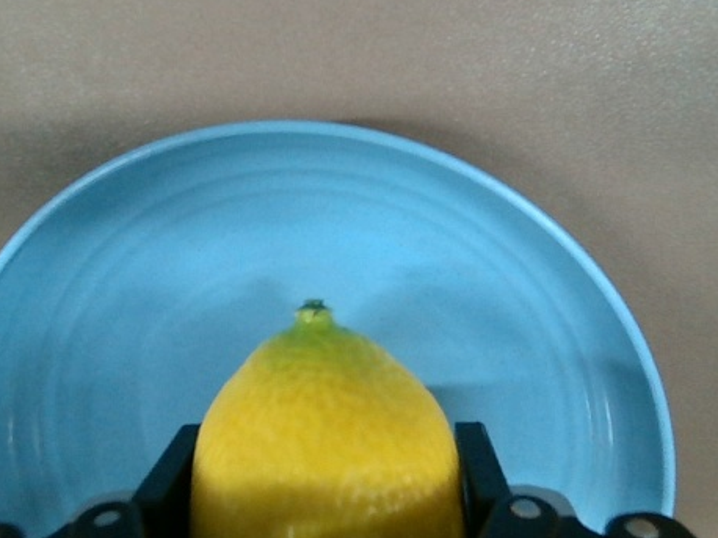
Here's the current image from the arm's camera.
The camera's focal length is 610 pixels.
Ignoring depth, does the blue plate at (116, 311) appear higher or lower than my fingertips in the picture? The blue plate at (116, 311) is higher in the picture.
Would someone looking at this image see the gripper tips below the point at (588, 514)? Nope.
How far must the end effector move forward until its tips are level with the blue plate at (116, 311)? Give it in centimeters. 1.5 centimeters more.
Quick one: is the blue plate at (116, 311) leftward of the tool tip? Yep.
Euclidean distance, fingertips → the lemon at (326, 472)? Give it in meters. 0.056 meters from the fingertips.
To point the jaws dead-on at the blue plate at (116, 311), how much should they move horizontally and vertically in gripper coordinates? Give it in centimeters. Move 6.3 centimeters left and 3.3 centimeters up.
